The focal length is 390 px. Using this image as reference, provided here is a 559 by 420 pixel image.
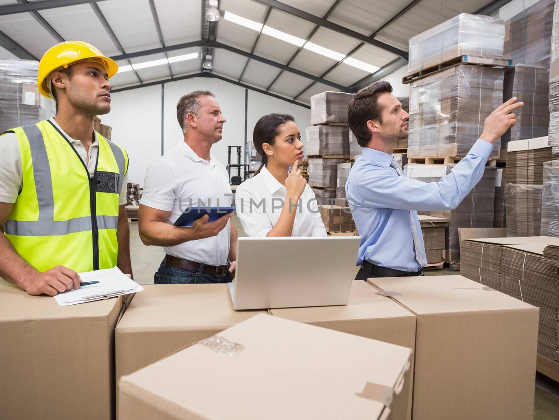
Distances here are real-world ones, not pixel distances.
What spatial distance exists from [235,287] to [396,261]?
3.59 feet

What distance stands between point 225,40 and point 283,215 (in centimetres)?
1346

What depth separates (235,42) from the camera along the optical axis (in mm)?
13527

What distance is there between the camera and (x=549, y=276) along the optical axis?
2.56m

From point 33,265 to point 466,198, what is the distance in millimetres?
5454

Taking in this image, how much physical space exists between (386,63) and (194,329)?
37.4ft

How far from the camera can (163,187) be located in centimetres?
203

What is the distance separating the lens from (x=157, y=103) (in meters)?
17.8

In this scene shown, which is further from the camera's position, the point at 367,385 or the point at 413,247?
the point at 413,247

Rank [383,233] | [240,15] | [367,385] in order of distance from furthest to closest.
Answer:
[240,15], [383,233], [367,385]

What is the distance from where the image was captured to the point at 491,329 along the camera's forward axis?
1.38m

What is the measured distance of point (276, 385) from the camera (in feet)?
2.43

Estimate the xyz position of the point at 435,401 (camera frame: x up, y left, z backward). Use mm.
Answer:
(-647, -528, -1339)

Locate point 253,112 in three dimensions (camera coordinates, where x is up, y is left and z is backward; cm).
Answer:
(462, 125, -1849)

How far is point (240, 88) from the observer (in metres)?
18.4

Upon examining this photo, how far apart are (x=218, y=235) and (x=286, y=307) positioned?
0.85m

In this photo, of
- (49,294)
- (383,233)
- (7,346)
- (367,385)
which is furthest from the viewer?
(383,233)

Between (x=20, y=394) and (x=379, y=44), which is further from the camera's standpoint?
(x=379, y=44)

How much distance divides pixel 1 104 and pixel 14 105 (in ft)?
0.63

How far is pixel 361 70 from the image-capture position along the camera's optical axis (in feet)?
40.0

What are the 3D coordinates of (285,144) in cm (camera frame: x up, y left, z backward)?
(34, -3, -205)

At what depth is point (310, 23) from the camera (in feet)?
33.5

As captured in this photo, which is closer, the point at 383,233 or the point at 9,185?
the point at 9,185
